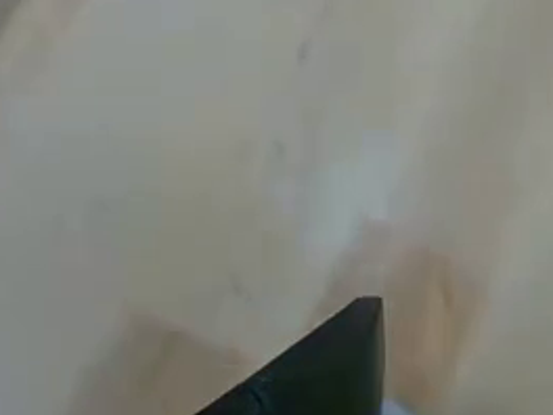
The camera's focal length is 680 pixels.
### Camera distance of the spot at pixel (206, 78)?
around 18.5 cm

### Depth estimate for the spot at pixel (252, 51), please.
around 18.5 cm

### Is the separation between the spot at pixel (24, 110) and the camera under 10 cm? Yes or no?
no

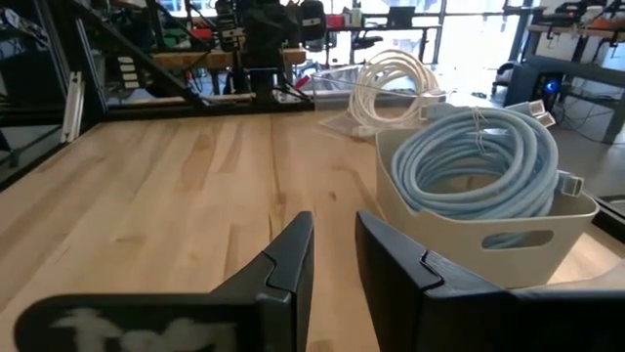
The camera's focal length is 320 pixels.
### Camera distance of the spot at pixel (507, 20)?
around 384.5 cm

### Depth estimate for the spot at pixel (588, 91), please.
around 295.1 cm

### Is the separation between the spot at pixel (196, 262) and the camera under 16 cm? Yes or no?
no

